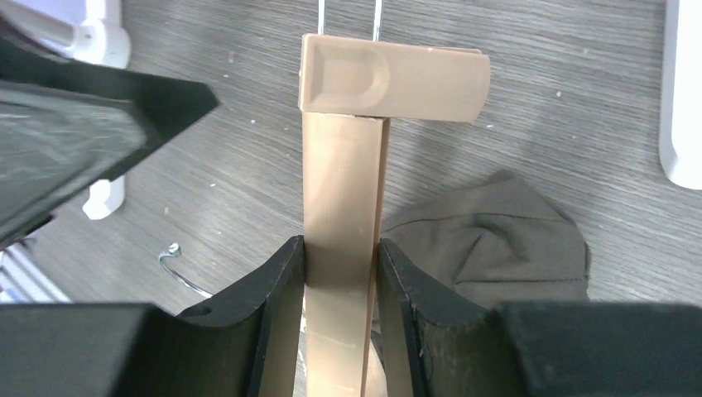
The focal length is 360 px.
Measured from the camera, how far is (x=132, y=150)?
0.321 feet

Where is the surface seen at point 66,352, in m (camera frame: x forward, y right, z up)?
(0.031, -0.025, -0.013)

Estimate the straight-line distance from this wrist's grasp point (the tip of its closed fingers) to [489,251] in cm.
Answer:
9.4

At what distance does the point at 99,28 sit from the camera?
371 millimetres

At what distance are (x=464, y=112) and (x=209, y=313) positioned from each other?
0.306ft

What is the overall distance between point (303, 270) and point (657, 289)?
199 mm

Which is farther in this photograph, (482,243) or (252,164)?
(252,164)

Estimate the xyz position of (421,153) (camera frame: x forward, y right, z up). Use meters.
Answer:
(0.253, 0.053, 0.035)

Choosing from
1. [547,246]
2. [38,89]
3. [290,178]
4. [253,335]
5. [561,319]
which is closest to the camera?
[561,319]

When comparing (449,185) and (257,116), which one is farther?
(257,116)

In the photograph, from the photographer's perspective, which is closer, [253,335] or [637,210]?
[253,335]

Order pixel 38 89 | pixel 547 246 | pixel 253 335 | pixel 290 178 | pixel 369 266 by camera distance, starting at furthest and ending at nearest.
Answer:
pixel 290 178, pixel 547 246, pixel 369 266, pixel 38 89, pixel 253 335

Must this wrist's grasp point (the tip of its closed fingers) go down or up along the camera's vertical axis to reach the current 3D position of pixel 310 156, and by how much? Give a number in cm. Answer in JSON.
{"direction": "up", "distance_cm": 3.3}

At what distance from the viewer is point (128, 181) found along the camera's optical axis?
1.293 ft

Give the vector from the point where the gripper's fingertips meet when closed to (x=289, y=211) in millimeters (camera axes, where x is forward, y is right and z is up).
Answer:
(152, -45, 11)

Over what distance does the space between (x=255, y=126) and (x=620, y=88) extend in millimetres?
264

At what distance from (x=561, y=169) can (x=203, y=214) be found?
30.0cm

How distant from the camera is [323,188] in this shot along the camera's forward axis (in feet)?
0.403

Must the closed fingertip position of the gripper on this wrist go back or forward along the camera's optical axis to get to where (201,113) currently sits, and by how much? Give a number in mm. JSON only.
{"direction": "forward", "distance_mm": 35}

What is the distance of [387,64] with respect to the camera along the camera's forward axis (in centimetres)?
10.9

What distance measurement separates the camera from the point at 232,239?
1.078 ft

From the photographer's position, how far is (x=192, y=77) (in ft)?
1.153

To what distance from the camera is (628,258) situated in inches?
7.91

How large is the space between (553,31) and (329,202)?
19.3 centimetres

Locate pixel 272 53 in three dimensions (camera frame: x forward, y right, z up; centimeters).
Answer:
(30.8, -6.4, 12.9)

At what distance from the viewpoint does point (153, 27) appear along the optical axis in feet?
1.235
